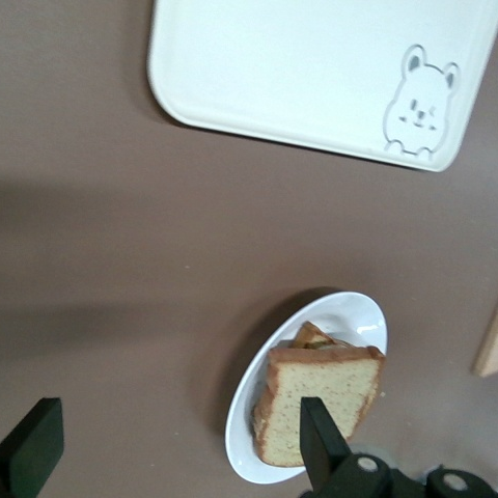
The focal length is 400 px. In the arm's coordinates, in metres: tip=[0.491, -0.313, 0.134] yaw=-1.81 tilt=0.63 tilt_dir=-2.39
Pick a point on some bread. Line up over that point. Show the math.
Bread: at (341, 376)
Where the gripper would land: (85, 277)
Offset right in the picture ≈ 0.202 m
Offset up in the picture ≈ -0.135 m
Picture right, in the arm's axes = (cos(yaw), sin(yaw)) = (cos(-1.81), sin(-1.81)) = (-0.237, -0.972)
Picture up, in the arm's axes = (-sin(yaw), cos(yaw)) = (0.972, -0.237)
Move = offset right × picture right + offset up × picture up = 0.202 × (-0.237, -0.972) + (-0.135) × (0.972, -0.237) = (-0.179, -0.164) m
Goal = tip + move = (0.491, -0.313) + (-0.179, -0.164) = (0.312, -0.477) m
Distance to move = √((-0.179)² + (-0.164)²) = 0.243 m
Lined up before moving (within 0.02 m)? 0.243 ≥ 0.02, so no
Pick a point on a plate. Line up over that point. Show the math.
Plate: at (351, 316)
Where the gripper would land: (85, 277)
Offset right in the picture ≈ 0.262 m
Offset up in the picture ≈ -0.114 m
Picture right, in the arm's axes = (cos(yaw), sin(yaw)) = (cos(-1.81), sin(-1.81)) = (-0.237, -0.972)
Picture up, in the arm's axes = (-sin(yaw), cos(yaw)) = (0.972, -0.237)
Move = offset right × picture right + offset up × picture up = 0.262 × (-0.237, -0.972) + (-0.114) × (0.972, -0.237) = (-0.173, -0.228) m
Goal = tip + move = (0.491, -0.313) + (-0.173, -0.228) = (0.318, -0.541) m
Distance to move = √((-0.173)² + (-0.228)²) = 0.286 m
Lined up before moving (within 0.02 m)? 0.286 ≥ 0.02, so no
